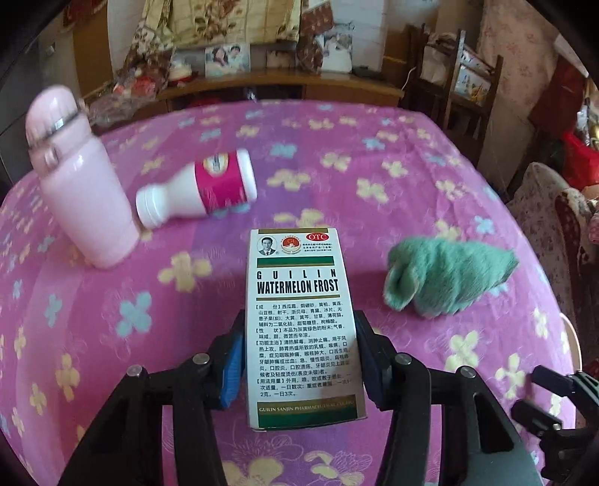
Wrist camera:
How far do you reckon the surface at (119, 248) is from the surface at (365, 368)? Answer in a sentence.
My estimate is 8.1 in.
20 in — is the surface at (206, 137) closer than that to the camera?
Yes.
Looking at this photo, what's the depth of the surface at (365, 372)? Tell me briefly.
About 3.3 in.
